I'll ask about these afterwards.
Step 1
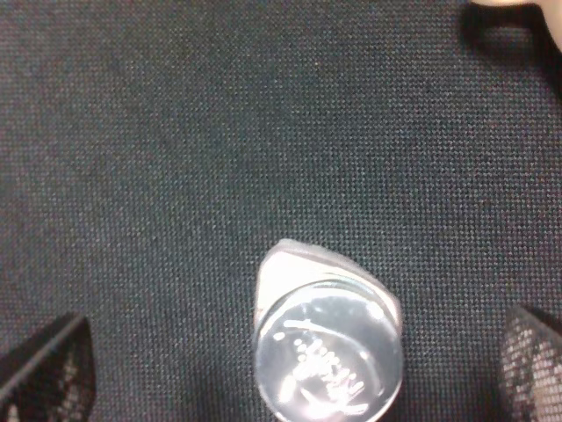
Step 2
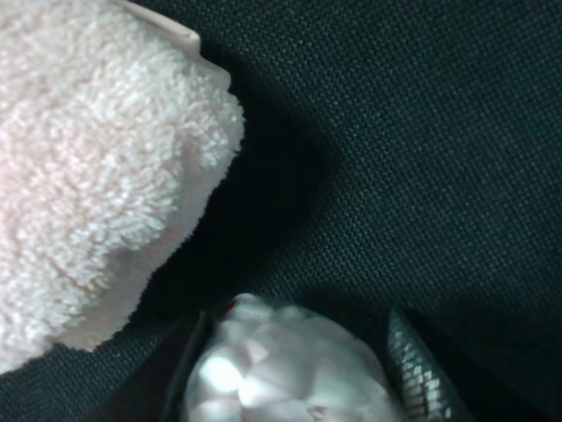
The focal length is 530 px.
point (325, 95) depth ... 0.161 m
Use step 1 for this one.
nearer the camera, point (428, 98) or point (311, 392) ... point (311, 392)
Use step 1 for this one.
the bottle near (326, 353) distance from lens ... 0.105 m
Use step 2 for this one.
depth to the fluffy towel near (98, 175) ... 0.093 m
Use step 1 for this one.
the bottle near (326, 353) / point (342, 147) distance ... 0.097 m
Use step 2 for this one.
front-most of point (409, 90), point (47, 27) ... point (47, 27)
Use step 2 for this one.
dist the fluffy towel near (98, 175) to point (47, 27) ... 0.029 m
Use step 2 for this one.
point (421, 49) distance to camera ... 0.159 m
